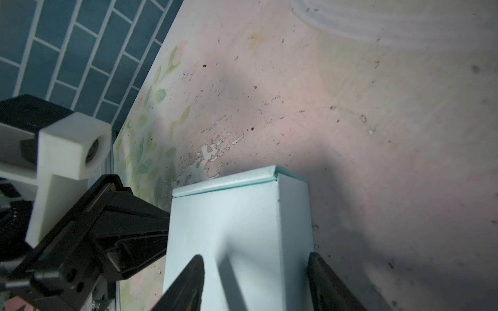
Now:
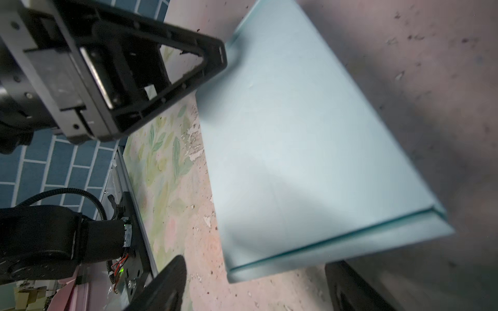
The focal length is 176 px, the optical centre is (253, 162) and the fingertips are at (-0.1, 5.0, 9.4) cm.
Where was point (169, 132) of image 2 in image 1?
[155, 164]
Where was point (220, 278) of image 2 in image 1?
out of view
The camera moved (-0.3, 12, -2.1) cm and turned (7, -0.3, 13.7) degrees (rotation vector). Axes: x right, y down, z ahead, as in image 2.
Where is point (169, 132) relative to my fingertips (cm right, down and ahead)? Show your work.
In image 1: (155, 164)
Lens distortion: small
Without the rotation = (155, 164) rotated by (-7, 0.3, -13.7) degrees = (160, 209)
Disparity in y = 209 - 132 = 77 px
Pixels from centre = 209 - 162 = 47 px
Depth = (focal length × move down - pixels from centre × move ahead) / disparity = (176 × 12 - 47 × (-2.1)) / 77 = (2112 - (-98.7)) / 77 = 2210.7 / 77 = 28.7 cm
Right of the camera ≈ -13.7 cm
Down from the camera ≈ -4.7 cm
From the fingertips = (right, down, depth) - fingertips = (-13.7, -4.7, 28.7) - (-0.1, 5.0, 9.4) = (-13.6, -9.7, 19.3) cm
Between the fingers? no
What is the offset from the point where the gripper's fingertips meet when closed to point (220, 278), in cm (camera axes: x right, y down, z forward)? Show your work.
In image 1: out of view, so can't triangulate
Depth ≈ 16.5 cm
Right of the camera ≈ -3.1 cm
Down from the camera ≈ 10.2 cm
From the fingertips = (right, down, depth) - fingertips = (-3.1, 10.2, 16.5) - (-0.1, 5.0, 9.4) = (-3.0, 5.2, 7.1) cm
Between the fingers? no
